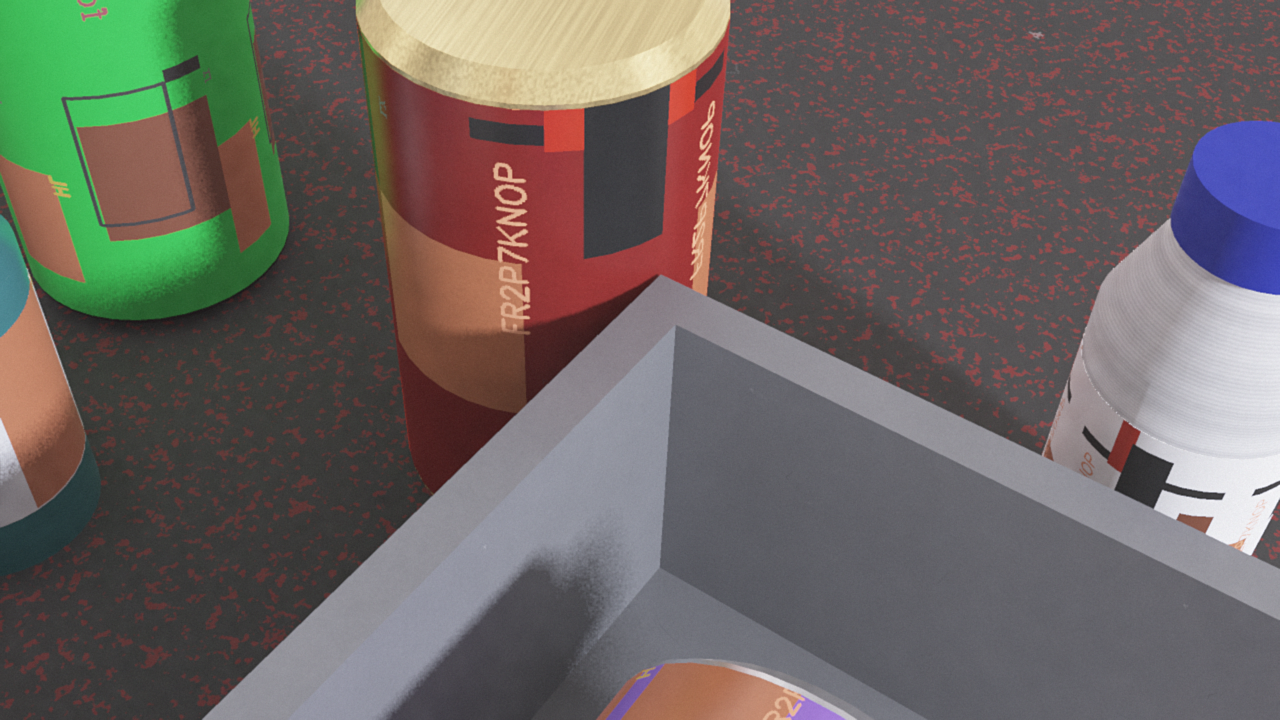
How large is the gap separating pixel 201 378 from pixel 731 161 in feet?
0.527

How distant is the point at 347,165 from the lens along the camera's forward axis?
0.412 m

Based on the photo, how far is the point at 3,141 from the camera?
0.327m

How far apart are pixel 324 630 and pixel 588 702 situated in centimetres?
8.8

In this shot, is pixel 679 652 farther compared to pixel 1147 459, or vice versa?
pixel 679 652

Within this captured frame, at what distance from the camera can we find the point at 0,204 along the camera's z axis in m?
0.395

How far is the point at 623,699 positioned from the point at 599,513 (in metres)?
0.052

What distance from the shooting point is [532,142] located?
239 millimetres

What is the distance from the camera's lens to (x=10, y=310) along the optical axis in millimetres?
275

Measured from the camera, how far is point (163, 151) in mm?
327

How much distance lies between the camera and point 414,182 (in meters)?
0.256

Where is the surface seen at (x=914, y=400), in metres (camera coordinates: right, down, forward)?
(0.047, 0.007, 0.249)

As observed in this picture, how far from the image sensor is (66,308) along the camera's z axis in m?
0.367

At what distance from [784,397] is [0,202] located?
0.817 feet

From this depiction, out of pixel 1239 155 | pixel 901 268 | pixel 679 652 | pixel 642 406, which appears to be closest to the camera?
pixel 1239 155

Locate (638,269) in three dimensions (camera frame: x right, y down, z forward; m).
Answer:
(0.000, -0.017, 0.266)

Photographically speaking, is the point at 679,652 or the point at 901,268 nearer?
the point at 679,652
